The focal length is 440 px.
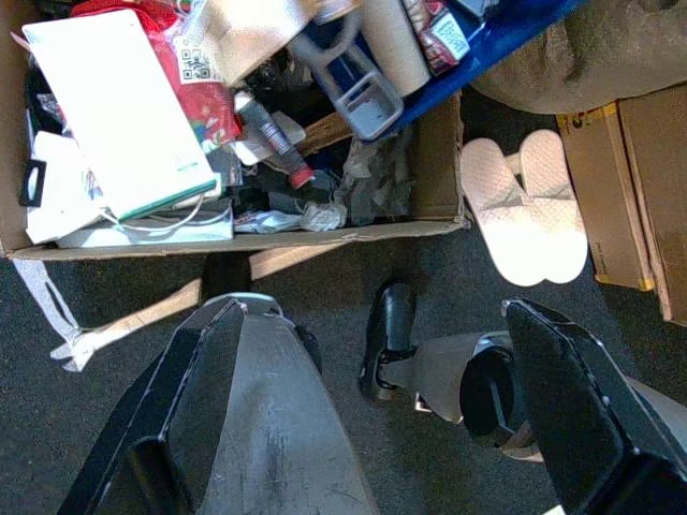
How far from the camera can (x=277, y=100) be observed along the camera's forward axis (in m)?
0.521

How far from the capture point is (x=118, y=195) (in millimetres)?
450

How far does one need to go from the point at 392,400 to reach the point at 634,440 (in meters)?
0.669

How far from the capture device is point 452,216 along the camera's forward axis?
1.735ft

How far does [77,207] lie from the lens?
455 mm

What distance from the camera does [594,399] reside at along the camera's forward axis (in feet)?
0.240

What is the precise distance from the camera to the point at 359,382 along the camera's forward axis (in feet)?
2.253

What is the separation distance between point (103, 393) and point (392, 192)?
0.483 m

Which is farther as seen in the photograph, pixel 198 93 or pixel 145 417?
pixel 198 93

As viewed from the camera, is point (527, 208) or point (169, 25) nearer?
point (169, 25)

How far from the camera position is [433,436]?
0.726 m

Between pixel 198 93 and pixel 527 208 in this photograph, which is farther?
pixel 527 208

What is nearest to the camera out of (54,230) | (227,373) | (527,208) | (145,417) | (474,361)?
(145,417)

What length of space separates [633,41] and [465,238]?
0.349m

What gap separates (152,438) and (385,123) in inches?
16.00

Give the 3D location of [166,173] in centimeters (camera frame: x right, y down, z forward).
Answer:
(-19.4, -9.1, 46.4)

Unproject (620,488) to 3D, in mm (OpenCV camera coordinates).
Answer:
(43, 36, 69)

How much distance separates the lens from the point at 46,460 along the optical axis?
58.9 centimetres

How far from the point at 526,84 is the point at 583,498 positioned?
585 mm

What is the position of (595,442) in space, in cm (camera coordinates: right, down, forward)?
(4.1, 3.1, 7.2)

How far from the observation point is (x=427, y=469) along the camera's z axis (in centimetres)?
72.7

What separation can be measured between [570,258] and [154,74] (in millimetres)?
705

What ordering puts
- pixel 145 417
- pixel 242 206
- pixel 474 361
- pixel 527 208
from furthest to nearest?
pixel 527 208 → pixel 242 206 → pixel 474 361 → pixel 145 417
